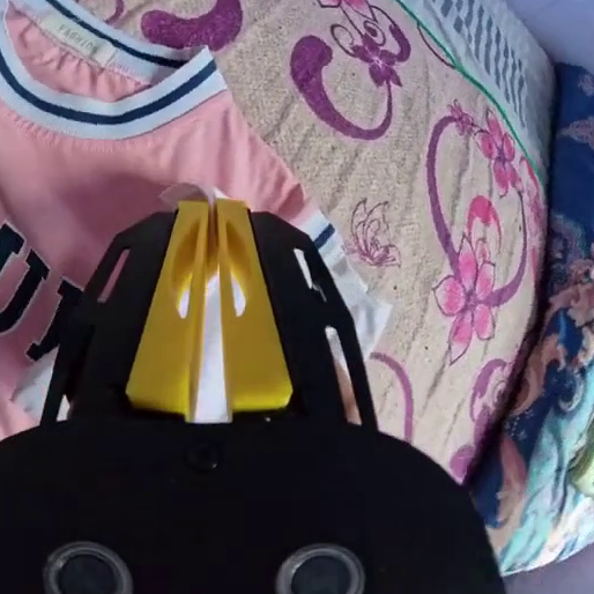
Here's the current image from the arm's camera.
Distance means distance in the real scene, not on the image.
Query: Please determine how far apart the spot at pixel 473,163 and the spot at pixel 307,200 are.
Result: 26.2 cm
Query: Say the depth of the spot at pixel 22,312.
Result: 13.9 cm
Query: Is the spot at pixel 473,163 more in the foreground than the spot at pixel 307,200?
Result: no
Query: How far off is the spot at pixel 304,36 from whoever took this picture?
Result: 21.9 cm
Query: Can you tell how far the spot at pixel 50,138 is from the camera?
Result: 13.2 cm
